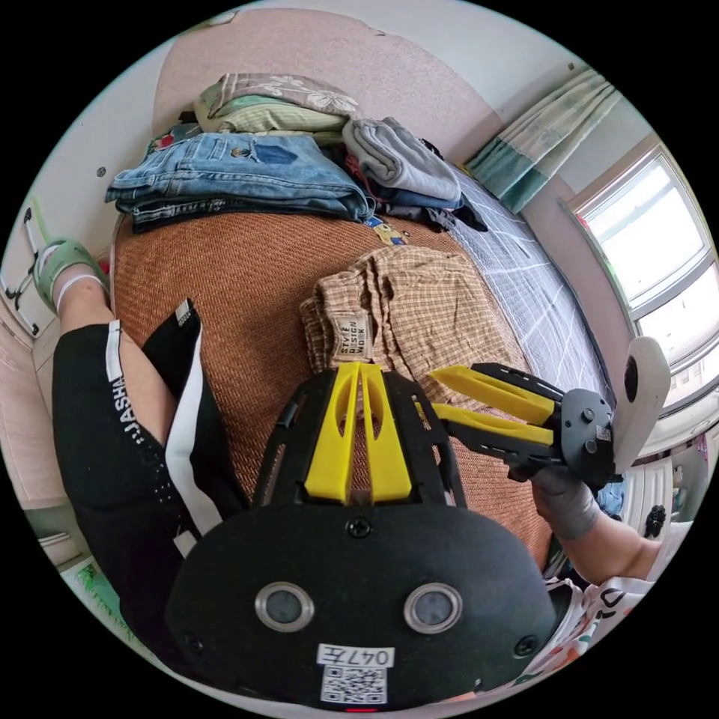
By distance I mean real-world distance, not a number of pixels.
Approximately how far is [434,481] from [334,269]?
0.275 meters

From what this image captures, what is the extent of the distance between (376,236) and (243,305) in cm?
26.3

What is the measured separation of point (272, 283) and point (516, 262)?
36.40 inches

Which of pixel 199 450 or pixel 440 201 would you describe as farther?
pixel 440 201

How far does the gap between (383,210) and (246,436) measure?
45.8 cm

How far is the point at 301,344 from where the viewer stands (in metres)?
0.225

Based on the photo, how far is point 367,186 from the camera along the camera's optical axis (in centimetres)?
35.0

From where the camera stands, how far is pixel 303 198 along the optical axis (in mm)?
260

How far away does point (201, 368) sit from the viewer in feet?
0.546

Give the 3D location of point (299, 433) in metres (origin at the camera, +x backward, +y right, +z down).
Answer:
(-0.079, -0.024, 0.027)

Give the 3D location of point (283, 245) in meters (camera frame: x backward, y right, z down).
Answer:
(-0.254, -0.108, -0.166)

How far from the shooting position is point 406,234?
0.381 m

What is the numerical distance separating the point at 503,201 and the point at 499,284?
4.553 ft

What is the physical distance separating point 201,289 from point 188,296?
17 mm

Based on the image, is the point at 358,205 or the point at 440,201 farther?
the point at 440,201

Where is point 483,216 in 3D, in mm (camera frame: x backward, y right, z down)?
(-720, 556, -671)

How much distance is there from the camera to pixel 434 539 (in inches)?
1.64

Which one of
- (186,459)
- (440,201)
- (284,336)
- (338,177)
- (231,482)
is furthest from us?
(440,201)

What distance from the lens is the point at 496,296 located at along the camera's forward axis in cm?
46.3

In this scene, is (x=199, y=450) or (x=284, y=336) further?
(x=284, y=336)

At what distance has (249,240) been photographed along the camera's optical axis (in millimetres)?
231

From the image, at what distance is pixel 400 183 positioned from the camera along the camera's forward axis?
30.4cm

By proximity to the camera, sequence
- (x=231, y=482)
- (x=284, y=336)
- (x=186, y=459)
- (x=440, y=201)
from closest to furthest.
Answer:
1. (x=186, y=459)
2. (x=231, y=482)
3. (x=284, y=336)
4. (x=440, y=201)
